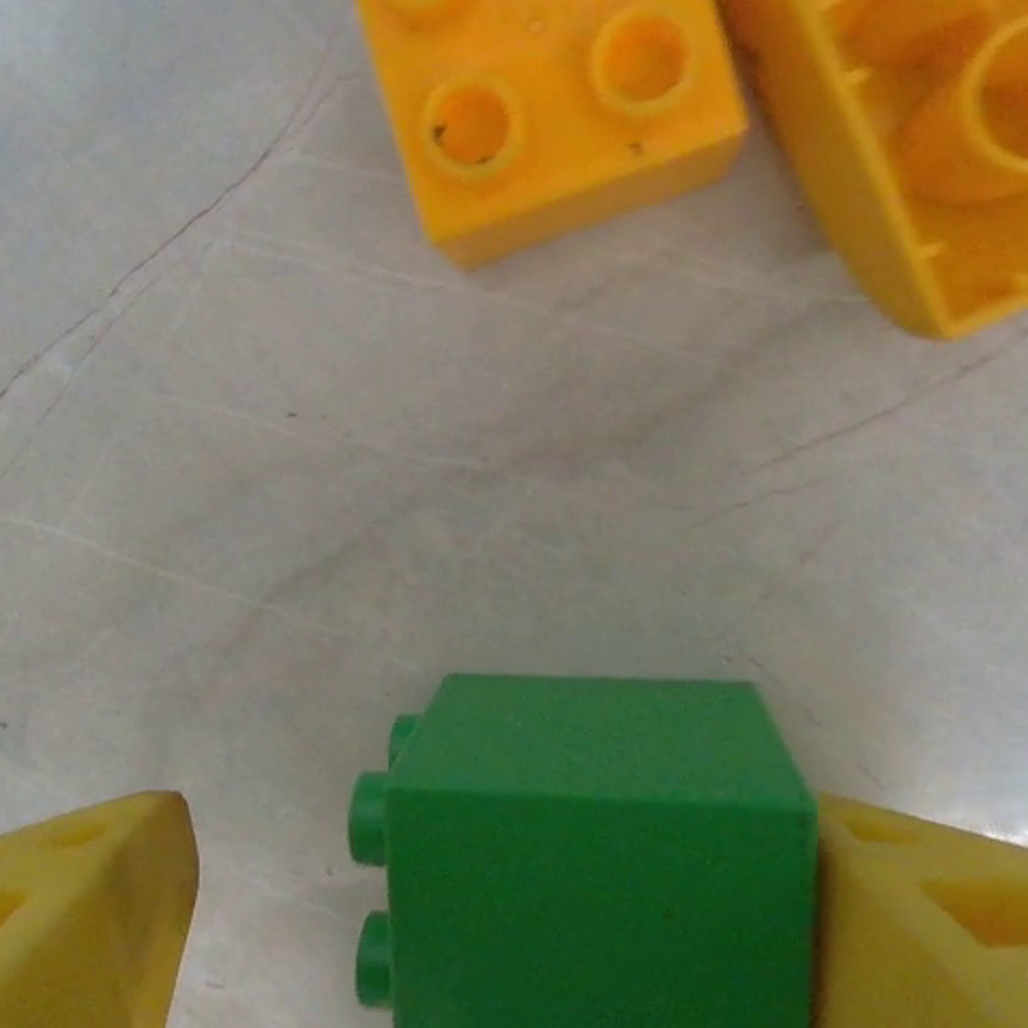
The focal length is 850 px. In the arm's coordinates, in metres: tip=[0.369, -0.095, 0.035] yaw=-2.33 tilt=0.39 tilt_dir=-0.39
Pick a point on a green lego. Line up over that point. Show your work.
Green lego: at (593, 848)
Spot straight below the gripper: (469, 836)
Offset right in the image ≈ 0.014 m
Offset up in the image ≈ 0.007 m
Image right, in the arm's axes = (cos(yaw), sin(yaw)) = (cos(-2.33), sin(-2.33)) = (-0.688, -0.725)
Image up, in the arm's axes = (-sin(yaw), cos(yaw)) = (0.725, -0.688)
Move = offset right * image right + offset up * image up = 0.014 * (-0.688, -0.725) + 0.007 * (0.725, -0.688) = (-0.005, -0.015) m
New position = tip + move = (0.369, -0.095) + (-0.005, -0.015) = (0.364, -0.110) m
Distance to move = sqrt((-0.005)^2 + (-0.015)^2) = 0.016 m
Lined up to begin with (within 0.02 m)? 0.016 < 0.02, so yes
